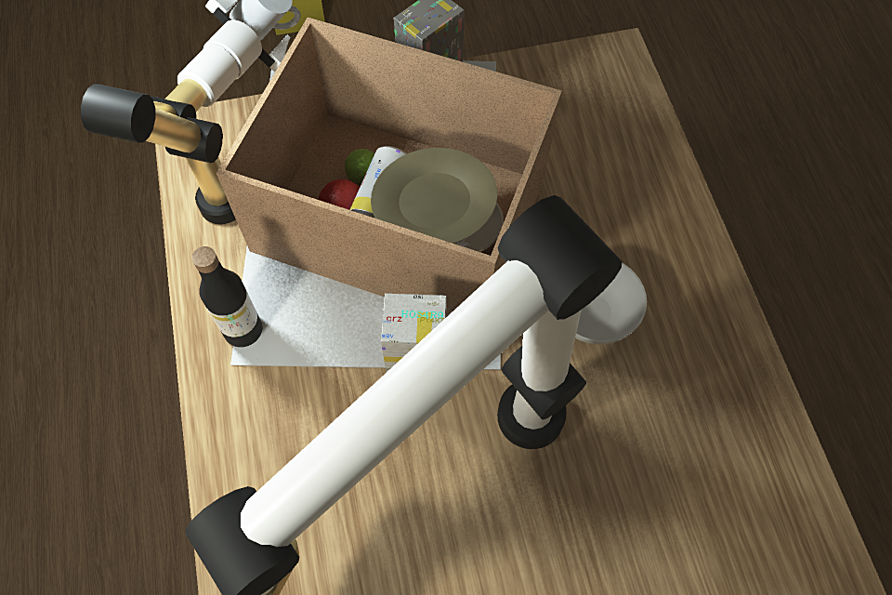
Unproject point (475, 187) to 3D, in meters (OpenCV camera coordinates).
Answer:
(0.043, -0.163, 1.221)

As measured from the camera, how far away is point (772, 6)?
2.591 meters

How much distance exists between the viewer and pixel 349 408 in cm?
74.2

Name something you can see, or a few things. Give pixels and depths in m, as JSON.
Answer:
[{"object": "bottle", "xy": [227, 299], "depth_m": 1.115}]

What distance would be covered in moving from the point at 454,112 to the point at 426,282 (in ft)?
0.977

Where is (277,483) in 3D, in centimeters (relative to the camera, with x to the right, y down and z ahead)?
(-15.2, 16.8, 74.3)

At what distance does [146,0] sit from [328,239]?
1819 millimetres

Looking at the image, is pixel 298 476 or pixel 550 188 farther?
pixel 550 188

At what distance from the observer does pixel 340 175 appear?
1.378 m

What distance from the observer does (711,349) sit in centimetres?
125.3

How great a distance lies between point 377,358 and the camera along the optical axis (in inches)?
48.79

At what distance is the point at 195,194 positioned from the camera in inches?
52.37

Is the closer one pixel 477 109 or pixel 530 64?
pixel 477 109

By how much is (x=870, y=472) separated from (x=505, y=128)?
4.308 ft

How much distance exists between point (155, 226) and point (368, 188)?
119.5cm

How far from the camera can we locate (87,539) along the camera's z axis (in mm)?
1872

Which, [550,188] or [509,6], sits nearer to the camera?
[550,188]

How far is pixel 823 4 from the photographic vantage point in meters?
2.597
